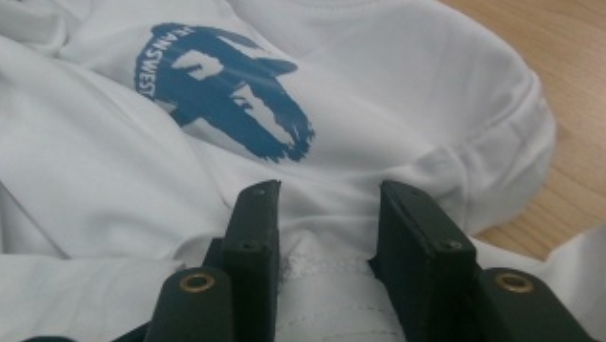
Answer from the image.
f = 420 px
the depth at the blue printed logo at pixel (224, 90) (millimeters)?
Approximately 118 mm.
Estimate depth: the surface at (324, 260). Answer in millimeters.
Approximately 98 mm.
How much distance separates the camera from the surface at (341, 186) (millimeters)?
Approximately 109 mm.
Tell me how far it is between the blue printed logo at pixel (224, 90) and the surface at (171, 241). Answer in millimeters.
Approximately 45 mm.
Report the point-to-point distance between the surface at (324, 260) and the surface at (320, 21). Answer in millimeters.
Approximately 88 mm.
